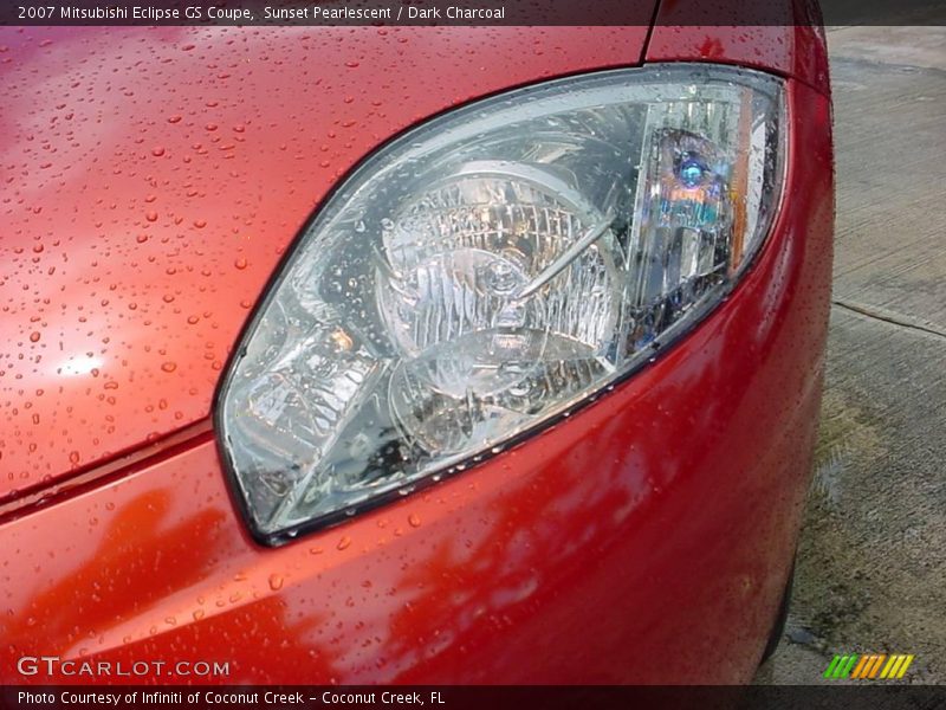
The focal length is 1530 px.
Question: The point at x=27, y=109 from the headlight housing at x=497, y=283, distance?
Answer: 400 mm

Question: Please report the distance between the lens and the headlight housing.
Answer: 1096 mm

Question: So how far away from us is the point at x=27, y=109 in this picture?
Answer: 1186 mm

